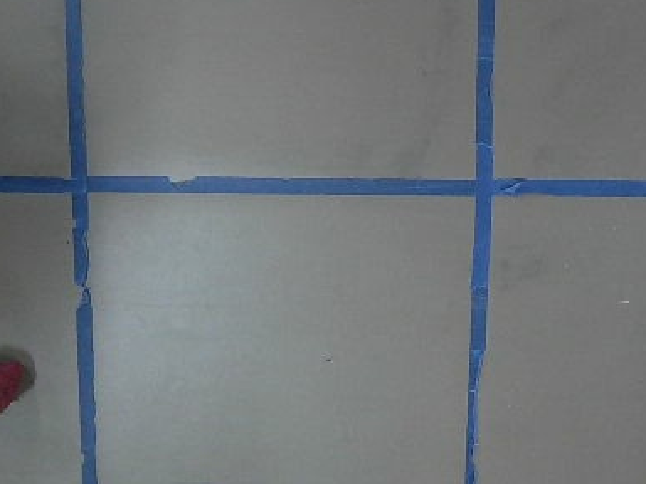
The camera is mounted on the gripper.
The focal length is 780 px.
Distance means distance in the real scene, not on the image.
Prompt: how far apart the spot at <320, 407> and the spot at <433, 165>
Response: 16.7cm

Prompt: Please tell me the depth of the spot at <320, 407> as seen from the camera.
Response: 49.4cm

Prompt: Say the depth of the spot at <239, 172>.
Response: 47.7cm

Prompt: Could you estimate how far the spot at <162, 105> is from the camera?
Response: 47.5cm

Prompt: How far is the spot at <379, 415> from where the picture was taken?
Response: 49.1cm

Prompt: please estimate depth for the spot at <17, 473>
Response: 51.8cm

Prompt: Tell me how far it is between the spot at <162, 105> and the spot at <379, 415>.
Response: 23.3cm

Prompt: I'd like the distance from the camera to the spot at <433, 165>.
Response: 46.5cm

